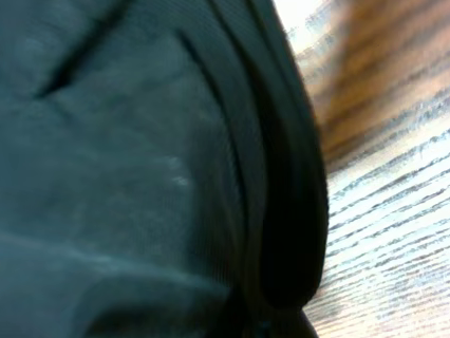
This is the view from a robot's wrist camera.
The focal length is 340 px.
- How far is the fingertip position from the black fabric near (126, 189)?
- 5.2 centimetres
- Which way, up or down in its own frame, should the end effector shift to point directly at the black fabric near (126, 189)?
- up
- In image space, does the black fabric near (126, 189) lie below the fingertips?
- no
